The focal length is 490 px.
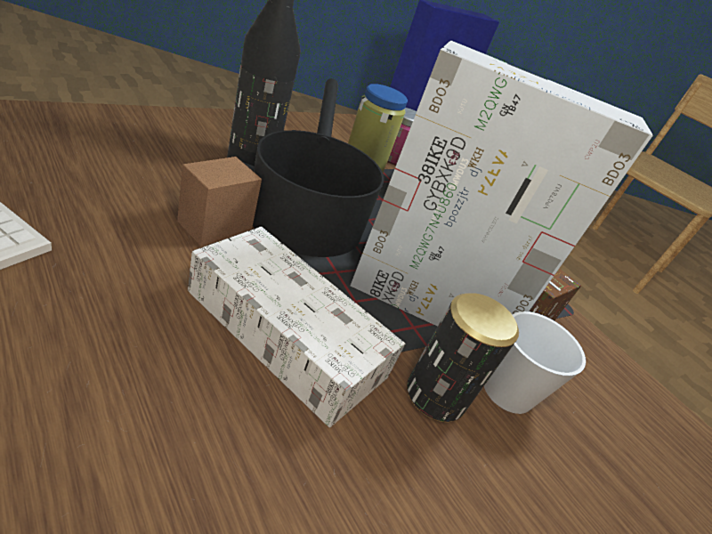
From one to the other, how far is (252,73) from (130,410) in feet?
1.493

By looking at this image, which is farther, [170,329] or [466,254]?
[466,254]

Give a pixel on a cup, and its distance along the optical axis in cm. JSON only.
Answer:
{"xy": [529, 376], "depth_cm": 48.1}

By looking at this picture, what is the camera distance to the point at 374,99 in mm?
753

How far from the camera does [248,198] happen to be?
0.592 m

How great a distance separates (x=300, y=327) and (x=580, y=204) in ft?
0.959

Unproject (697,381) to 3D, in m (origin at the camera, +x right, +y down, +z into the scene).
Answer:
(1.288, 0.432, 1.840)

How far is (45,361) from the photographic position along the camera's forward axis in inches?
16.26

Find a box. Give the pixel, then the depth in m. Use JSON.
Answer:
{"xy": [294, 321], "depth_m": 0.455}

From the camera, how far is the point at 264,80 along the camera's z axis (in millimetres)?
653

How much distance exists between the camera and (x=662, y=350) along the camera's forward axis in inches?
76.21

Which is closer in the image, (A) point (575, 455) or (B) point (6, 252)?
(B) point (6, 252)

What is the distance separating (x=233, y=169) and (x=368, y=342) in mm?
274

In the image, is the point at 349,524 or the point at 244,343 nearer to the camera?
the point at 349,524

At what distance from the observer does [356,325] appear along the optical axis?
18.73 inches

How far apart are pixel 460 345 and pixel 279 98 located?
0.439m

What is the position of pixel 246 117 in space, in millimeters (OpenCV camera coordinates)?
(-154, -210, 688)

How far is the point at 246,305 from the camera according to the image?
46.2 centimetres

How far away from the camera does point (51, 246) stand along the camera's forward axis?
505 millimetres
